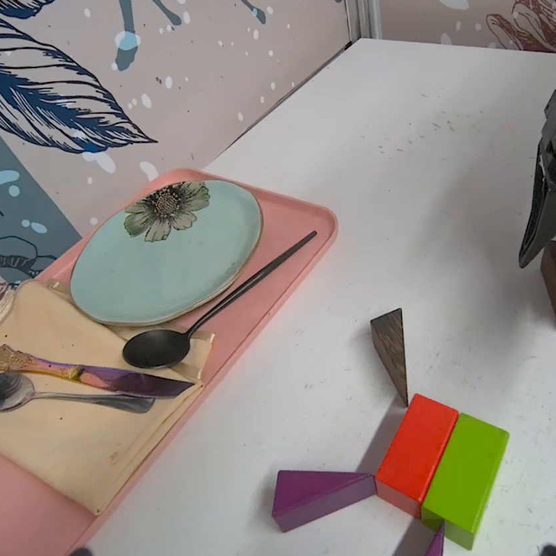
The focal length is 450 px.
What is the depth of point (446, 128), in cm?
52.6
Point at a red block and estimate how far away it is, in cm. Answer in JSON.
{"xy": [414, 457], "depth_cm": 26.4}
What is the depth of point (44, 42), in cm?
43.5
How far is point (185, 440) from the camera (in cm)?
33.5
